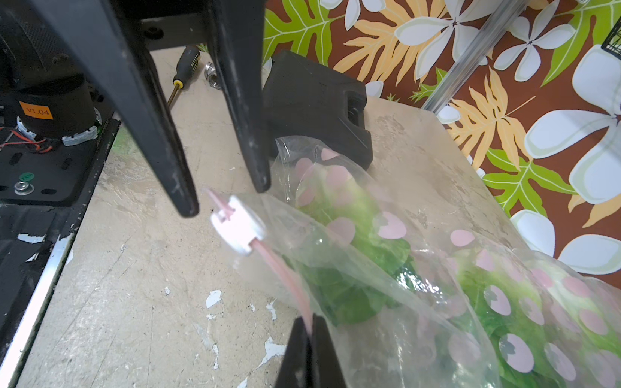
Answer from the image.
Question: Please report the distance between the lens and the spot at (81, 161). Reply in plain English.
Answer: The range from the camera to the spot at (81, 161) is 10.6 inches.

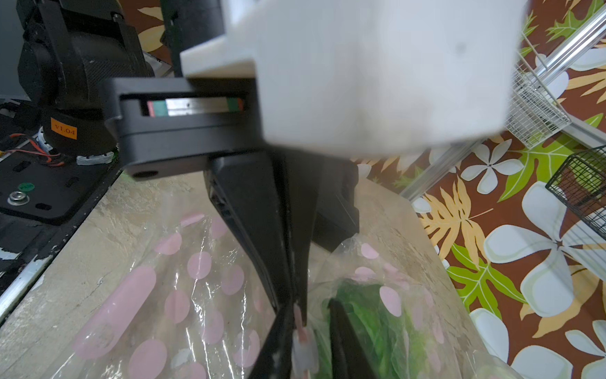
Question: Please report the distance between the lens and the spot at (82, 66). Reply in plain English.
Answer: The range from the camera to the spot at (82, 66) is 7.7 inches.

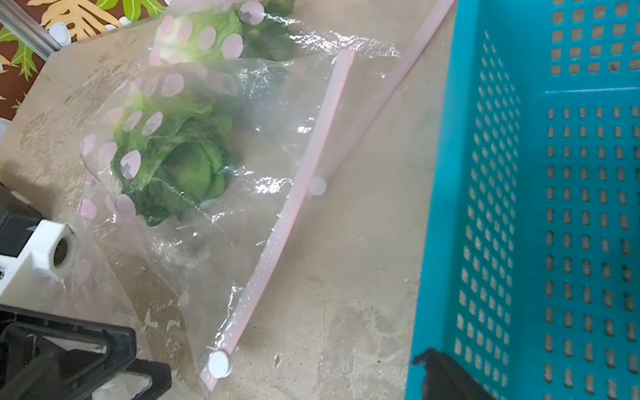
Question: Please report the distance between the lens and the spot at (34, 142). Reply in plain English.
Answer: The range from the camera to the spot at (34, 142) is 24.5 inches.

